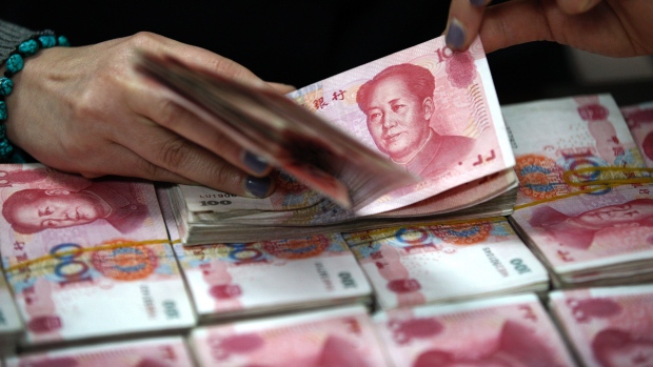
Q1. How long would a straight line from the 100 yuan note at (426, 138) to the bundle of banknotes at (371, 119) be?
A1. 2.8 cm.

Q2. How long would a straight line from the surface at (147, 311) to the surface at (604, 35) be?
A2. 25.0 cm.

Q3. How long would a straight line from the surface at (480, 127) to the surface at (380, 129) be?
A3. 4.8 cm.

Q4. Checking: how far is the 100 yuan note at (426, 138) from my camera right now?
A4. 50.9 cm.

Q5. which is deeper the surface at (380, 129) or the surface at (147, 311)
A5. The surface at (380, 129).

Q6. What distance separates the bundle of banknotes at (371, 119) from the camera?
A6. 52.0 cm.

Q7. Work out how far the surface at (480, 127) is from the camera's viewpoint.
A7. 49.9 cm.

